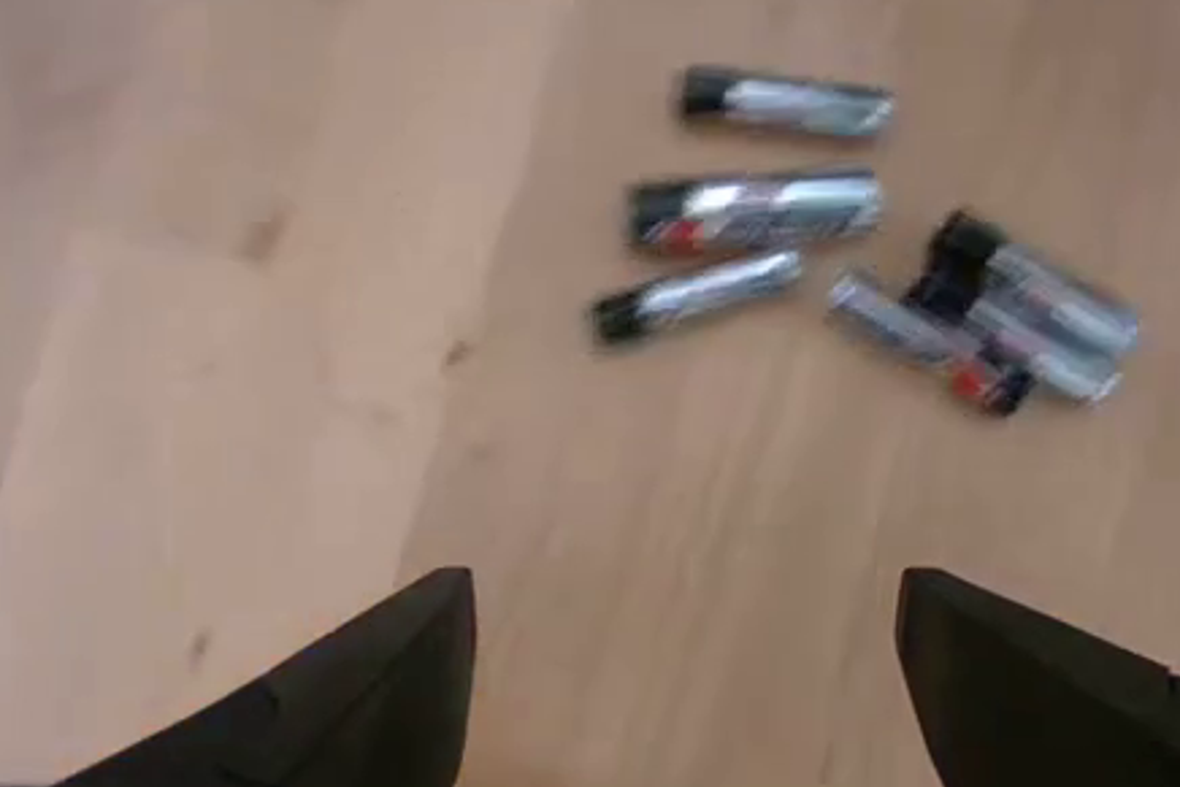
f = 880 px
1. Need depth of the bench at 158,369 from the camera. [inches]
7.5 in
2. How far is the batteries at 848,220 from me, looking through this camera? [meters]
0.174 m
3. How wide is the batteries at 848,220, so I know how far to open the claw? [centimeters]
1.4 cm
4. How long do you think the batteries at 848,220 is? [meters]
0.050 m
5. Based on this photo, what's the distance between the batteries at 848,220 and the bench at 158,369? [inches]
5.9 in
